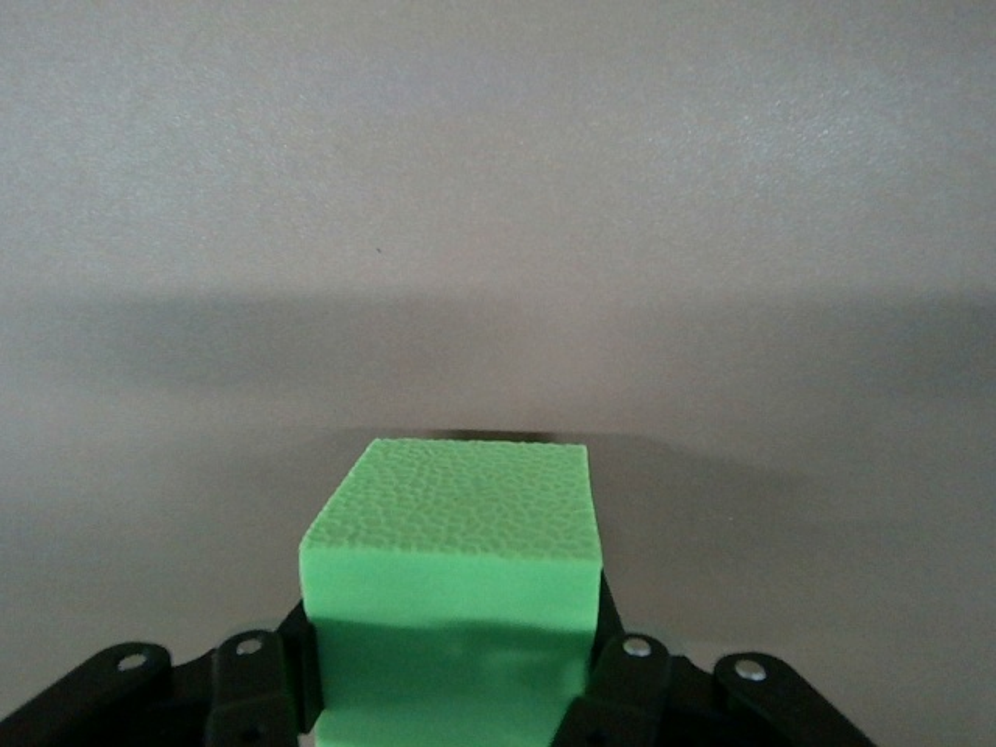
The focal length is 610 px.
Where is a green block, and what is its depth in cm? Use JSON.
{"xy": [452, 556], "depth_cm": 11.3}
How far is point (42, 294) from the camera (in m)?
0.19
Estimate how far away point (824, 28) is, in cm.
16.0
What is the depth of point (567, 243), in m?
0.18
